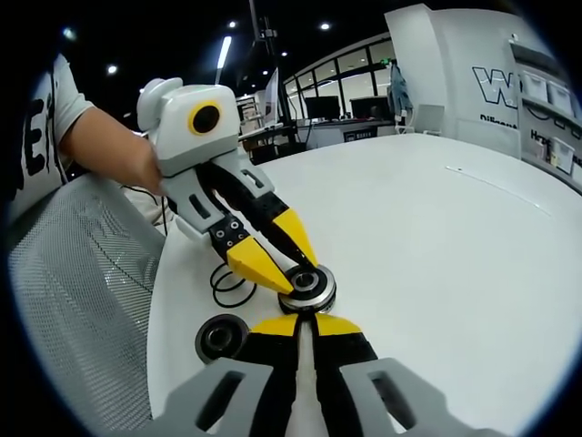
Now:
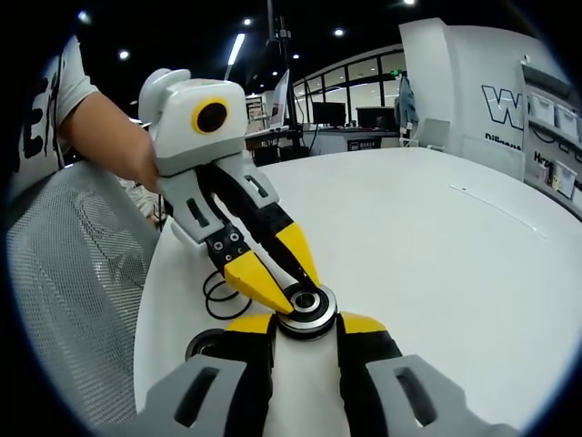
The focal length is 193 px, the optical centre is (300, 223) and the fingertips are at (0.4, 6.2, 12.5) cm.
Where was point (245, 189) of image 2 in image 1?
[242, 182]
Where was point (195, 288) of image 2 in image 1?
[202, 280]
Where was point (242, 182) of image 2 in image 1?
[239, 176]
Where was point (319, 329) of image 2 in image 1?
[318, 306]
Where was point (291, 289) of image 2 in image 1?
[291, 271]
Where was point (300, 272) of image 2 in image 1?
[298, 254]
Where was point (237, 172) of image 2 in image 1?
[234, 167]
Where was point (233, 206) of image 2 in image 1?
[232, 200]
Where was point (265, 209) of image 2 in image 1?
[261, 199]
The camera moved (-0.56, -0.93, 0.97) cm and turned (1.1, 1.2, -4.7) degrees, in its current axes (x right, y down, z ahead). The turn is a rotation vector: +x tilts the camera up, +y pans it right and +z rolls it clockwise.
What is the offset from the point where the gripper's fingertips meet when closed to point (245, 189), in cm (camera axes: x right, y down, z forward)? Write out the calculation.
Match in image 1: (242, 182)
Lens distortion: small
Without the rotation = (242, 182) rotated by (-1.1, -1.2, 4.7) degrees = (241, 181)
Parallax in y = 181 - 189 = -8 px, too small to triangulate
Estimated depth: about 14.0 cm
Right of the camera = (x - centre x) * depth / focal length = (245 - 300) * 14.0 / 193 = -4.0 cm
Down from the camera = (y - centre y) * depth / focal length = (189 - 223) * 14.0 / 193 = -2.5 cm
From the fingertips = (right, down, depth) - fingertips = (-4.0, -2.5, 14.0) - (0.4, 6.2, 12.5) = (-4.4, -8.7, 1.5) cm
If I closed now, would that point be between the fingertips? no
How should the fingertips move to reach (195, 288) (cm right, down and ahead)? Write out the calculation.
Match in image 1: (202, 280)
Lens distortion: too large to triangulate
Estimated depth: about 16.3 cm
Right of the camera: about -10.5 cm
Down from the camera: about 6.4 cm
From the fingertips = (right, down, depth) - fingertips = (-10.5, 6.4, 16.3) - (0.4, 6.2, 12.5) = (-10.9, 0.2, 3.8) cm
If I closed now, would that point be between the fingertips? no
